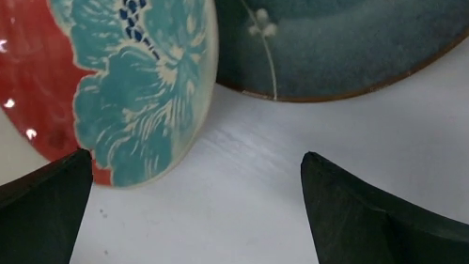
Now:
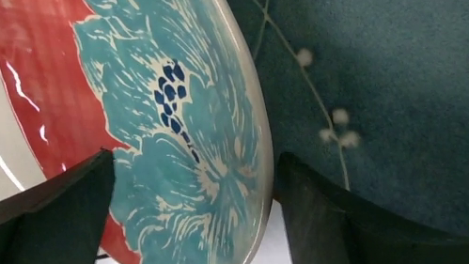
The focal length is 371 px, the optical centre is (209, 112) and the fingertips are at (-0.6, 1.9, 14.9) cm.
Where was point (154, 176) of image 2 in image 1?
[120, 90]
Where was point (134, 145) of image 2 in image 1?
[101, 67]
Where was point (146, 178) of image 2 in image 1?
[113, 96]
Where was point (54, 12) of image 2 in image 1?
out of view
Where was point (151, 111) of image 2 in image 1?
[117, 29]
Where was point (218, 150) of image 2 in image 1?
[174, 39]
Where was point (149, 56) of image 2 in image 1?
out of view
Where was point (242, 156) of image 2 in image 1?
[193, 29]
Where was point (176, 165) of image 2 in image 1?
[139, 72]
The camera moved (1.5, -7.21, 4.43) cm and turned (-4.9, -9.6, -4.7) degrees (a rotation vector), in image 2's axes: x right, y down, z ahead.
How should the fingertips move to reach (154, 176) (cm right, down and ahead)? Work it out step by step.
Same point in image 1: (120, 90)
Lens distortion: small
With the camera's turn undone = (120, 90) rotated by (4.9, 9.6, 4.7) degrees = (187, 54)
Shift in y = 54 - 176 = -122 px
Pixels from centre = 54 - 112 = -58 px
Depth = (focal length × move down - pixels from centre × move ahead) / shift = (371 × (-7.21) - (-58) × 4.43) / (-122) = (-2674.91 - (-256.94)) / (-122) = -2417.97 / (-122) = 19.8 cm
Right of the camera = (x - centre x) × depth / focal length = (154 - 209) × 19.8 / 371 = -2.9 cm
Down from the camera = (y - centre y) × depth / focal length = (176 - 112) × 19.8 / 371 = 3.4 cm
From the fingertips = (right, down, depth) - fingertips = (-2.9, 3.4, 19.8) - (-0.6, 1.9, 14.9) = (-2.3, 1.5, 4.9) cm
If I closed now, would that point be between the fingertips? no
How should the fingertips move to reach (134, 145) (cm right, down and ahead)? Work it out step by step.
Same point in image 1: (101, 67)
Lens distortion: small
With the camera's turn undone = (101, 67) rotated by (4.9, 9.6, 4.7) degrees = (170, 30)
Shift in y = 30 - 145 = -115 px
Pixels from centre = 30 - 112 = -82 px
Depth = (focal length × move down - pixels from centre × move ahead) / shift = (371 × (-7.21) - (-82) × 4.43) / (-115) = (-2674.91 - (-363.26)) / (-115) = -2311.65 / (-115) = 20.1 cm
Right of the camera = (x - centre x) × depth / focal length = (134 - 209) × 20.1 / 371 = -4.1 cm
Down from the camera = (y - centre y) × depth / focal length = (145 - 112) × 20.1 / 371 = 1.8 cm
From the fingertips = (right, down, depth) - fingertips = (-4.1, 1.8, 20.1) - (-0.6, 1.9, 14.9) = (-3.5, -0.1, 5.2) cm
If I closed now, would that point be between the fingertips? no
